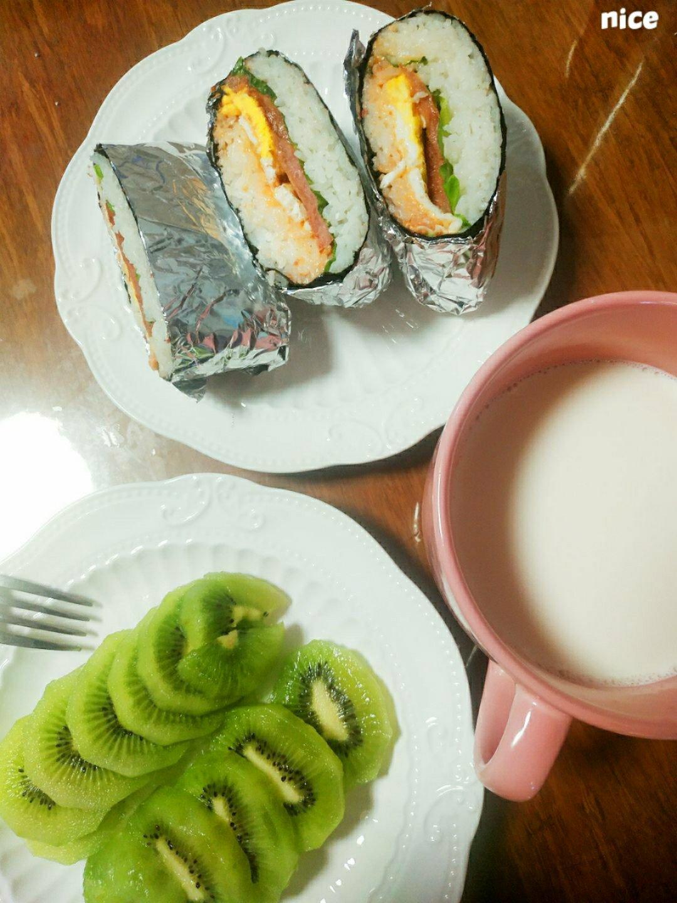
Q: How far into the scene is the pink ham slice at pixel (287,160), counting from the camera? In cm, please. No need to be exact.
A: 31cm.
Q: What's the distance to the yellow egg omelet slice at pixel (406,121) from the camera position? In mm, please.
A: 302mm.
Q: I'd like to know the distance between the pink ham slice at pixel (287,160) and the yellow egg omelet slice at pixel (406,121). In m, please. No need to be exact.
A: 0.04m.
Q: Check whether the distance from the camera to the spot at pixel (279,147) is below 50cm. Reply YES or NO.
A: YES.
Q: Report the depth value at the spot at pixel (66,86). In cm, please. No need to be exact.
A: 34cm.
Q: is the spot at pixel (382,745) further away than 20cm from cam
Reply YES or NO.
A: YES.
